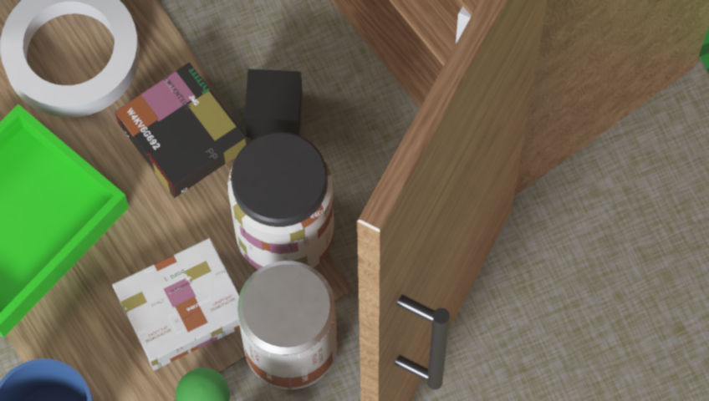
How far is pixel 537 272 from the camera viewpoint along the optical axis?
1870mm

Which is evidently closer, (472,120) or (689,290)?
(472,120)

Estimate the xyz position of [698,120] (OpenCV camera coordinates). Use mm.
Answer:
(285, -66, 1913)

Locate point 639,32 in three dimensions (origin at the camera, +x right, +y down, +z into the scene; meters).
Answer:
(0.214, -0.126, 1.736)

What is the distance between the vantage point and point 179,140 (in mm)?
1879

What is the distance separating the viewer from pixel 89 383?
6.032 feet

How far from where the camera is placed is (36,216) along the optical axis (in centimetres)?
188.3

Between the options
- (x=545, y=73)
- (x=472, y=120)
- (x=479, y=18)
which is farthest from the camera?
(x=545, y=73)

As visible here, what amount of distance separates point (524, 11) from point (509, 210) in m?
0.465

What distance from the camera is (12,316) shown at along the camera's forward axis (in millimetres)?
1835

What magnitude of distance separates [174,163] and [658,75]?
0.399 meters

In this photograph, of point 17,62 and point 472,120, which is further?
point 17,62

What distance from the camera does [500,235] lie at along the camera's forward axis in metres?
1.881

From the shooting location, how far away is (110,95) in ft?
6.246

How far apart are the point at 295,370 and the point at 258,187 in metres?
0.146

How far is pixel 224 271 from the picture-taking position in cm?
183.9

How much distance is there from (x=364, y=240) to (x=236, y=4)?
2.209 feet
